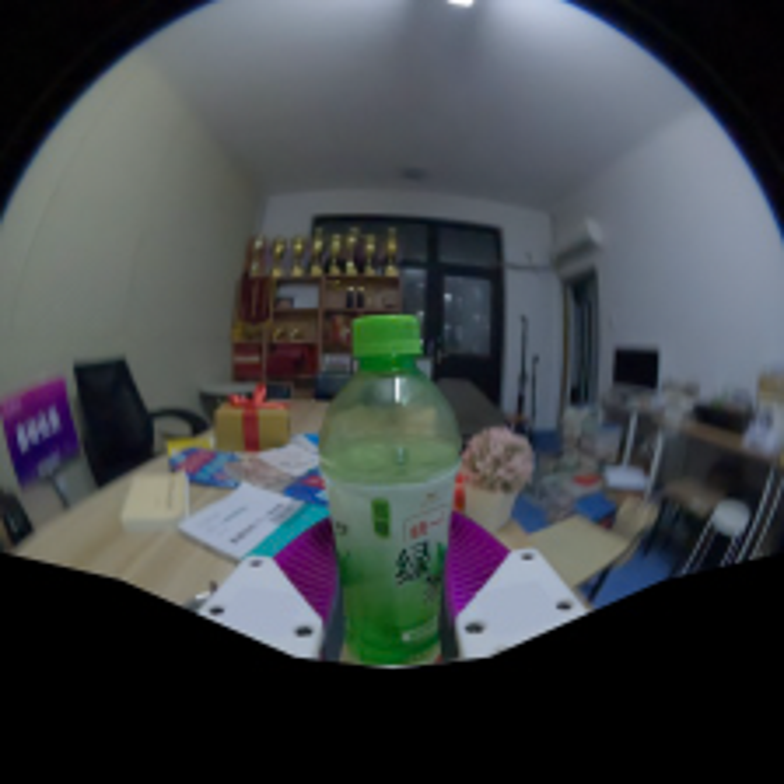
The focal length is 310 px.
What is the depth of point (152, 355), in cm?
155.6
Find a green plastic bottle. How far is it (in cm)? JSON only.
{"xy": [390, 442], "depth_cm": 9.0}
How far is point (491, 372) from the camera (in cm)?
339.5
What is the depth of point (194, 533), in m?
0.334
